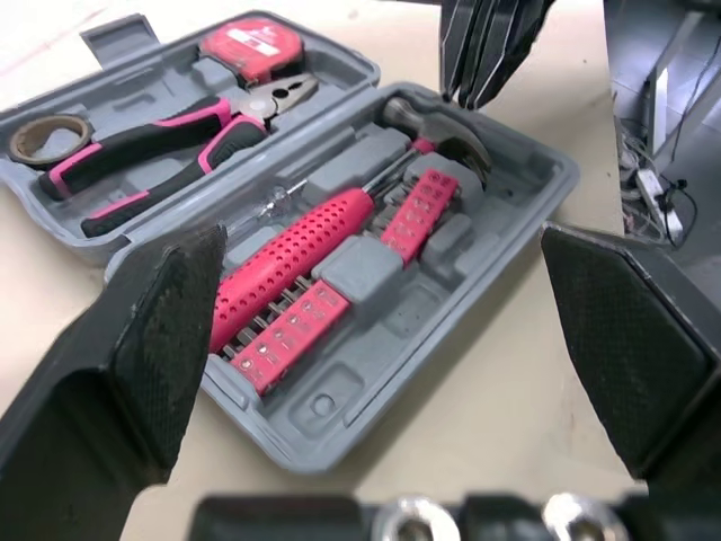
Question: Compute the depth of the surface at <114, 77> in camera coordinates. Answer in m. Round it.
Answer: It's roughly 0.27 m from the lens.

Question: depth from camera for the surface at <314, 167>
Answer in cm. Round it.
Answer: Maybe 25 cm.

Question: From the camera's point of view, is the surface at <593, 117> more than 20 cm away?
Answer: Yes

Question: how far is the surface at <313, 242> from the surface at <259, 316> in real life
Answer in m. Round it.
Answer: Close to 0.04 m.

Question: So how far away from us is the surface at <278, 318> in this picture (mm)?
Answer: The surface at <278, 318> sits about 179 mm away.

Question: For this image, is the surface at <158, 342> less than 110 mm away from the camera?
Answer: Yes

